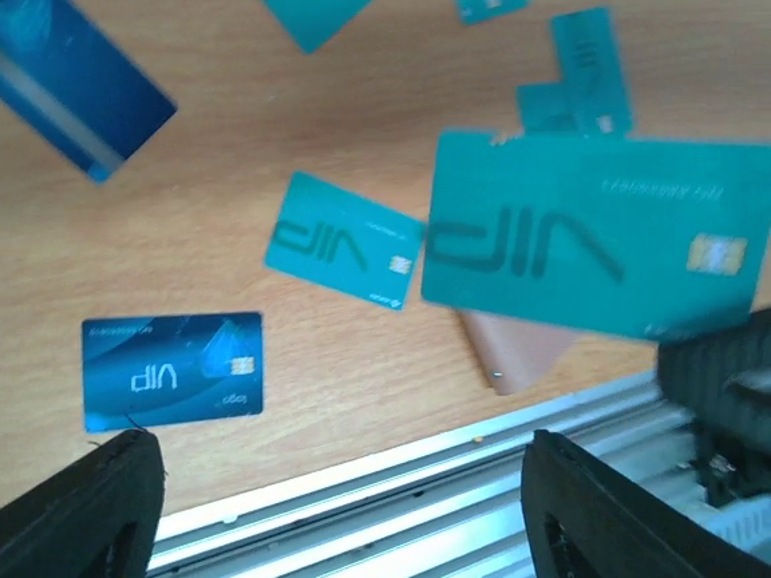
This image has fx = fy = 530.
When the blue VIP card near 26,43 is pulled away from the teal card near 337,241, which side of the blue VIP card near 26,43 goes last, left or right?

Right

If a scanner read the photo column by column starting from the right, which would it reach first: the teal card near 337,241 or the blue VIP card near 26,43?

The teal card

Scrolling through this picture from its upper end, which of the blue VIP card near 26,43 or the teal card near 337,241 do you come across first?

The blue VIP card

